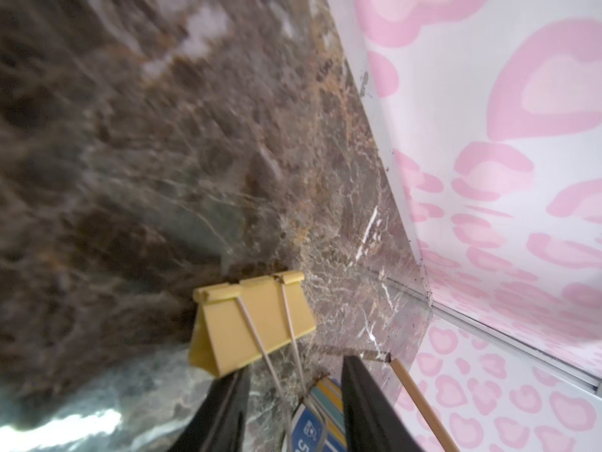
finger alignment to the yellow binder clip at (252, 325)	Left: 0.6 inches / up: 0.7 inches
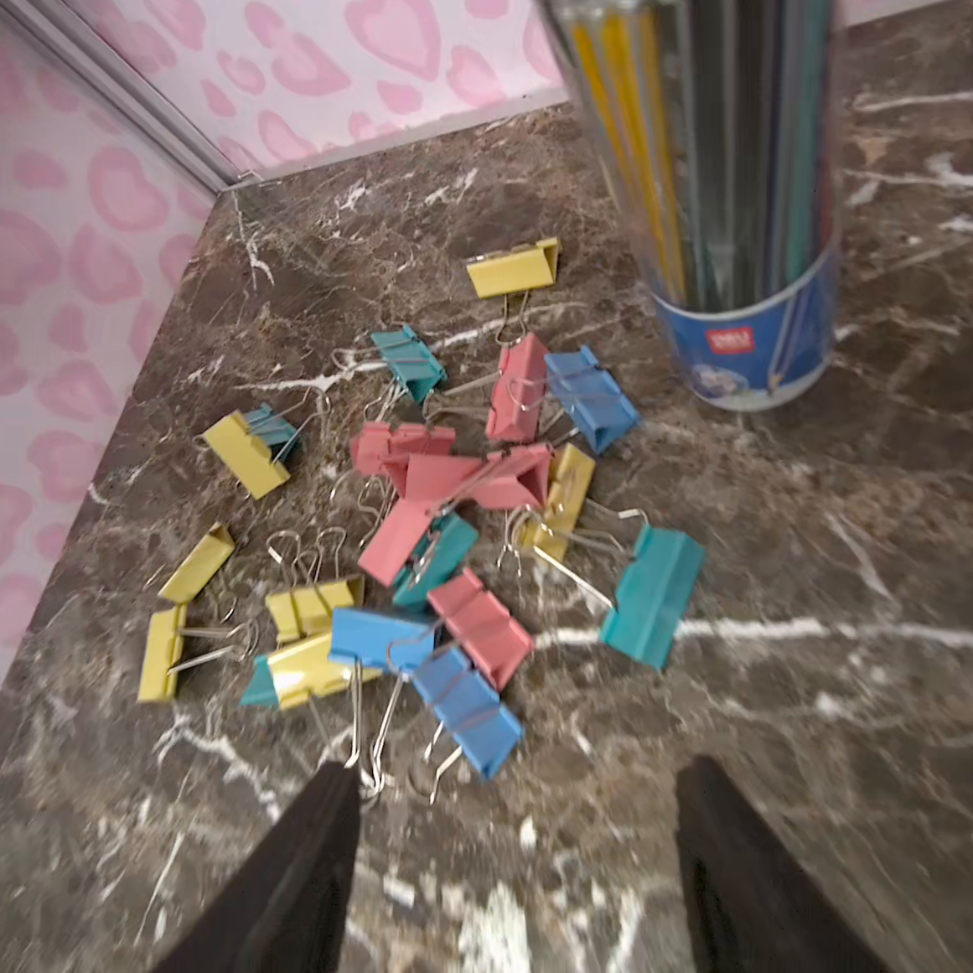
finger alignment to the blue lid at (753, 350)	Right: 3.5 inches / up: 1.3 inches
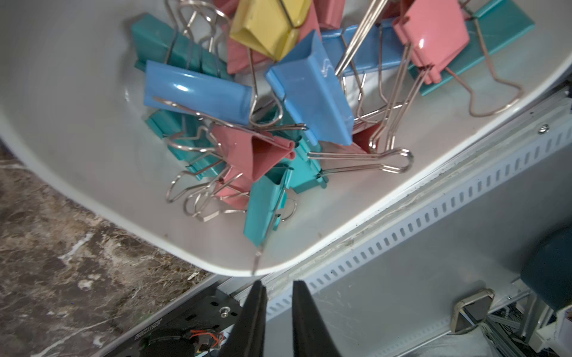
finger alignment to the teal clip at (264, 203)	Left: 0.4 inches / up: 0.6 inches
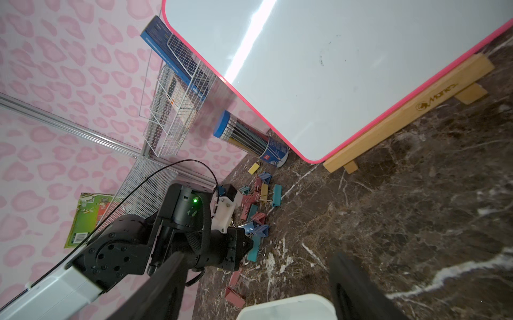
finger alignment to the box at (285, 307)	Right: 1.8 inches / down: 8.3 inches
